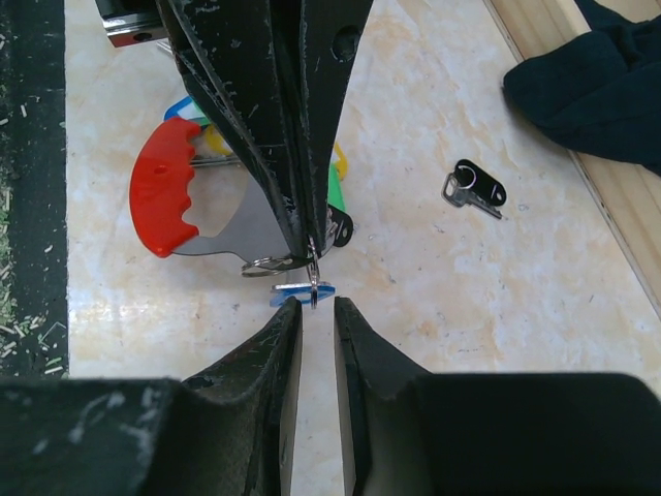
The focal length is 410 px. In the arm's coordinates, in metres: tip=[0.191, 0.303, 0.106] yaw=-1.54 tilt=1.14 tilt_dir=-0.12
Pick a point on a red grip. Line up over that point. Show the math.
Red grip: at (159, 200)
Spot straight below the gripper: (268, 322)
Offset right in the picture ≈ -0.062 m
Offset up in the picture ≈ 0.051 m
Picture right, in the arm's axes = (cos(yaw), sin(yaw)) = (cos(-1.54), sin(-1.54)) = (0.031, -1.000)
Picture up, in the arm's axes = (-sin(yaw), cos(yaw)) = (1.000, 0.031)
Move = offset right · picture right + offset up · picture up = -0.062 · (0.031, -1.000) + 0.051 · (1.000, 0.031) = (0.049, 0.064) m
Goal = tip + move = (0.191, 0.303) + (0.049, 0.064) = (0.240, 0.367) m
Length of the move = √(0.049² + 0.064²) = 0.081 m
Lined up to begin with (within 0.02 m)? 0.081 ≥ 0.02, so no
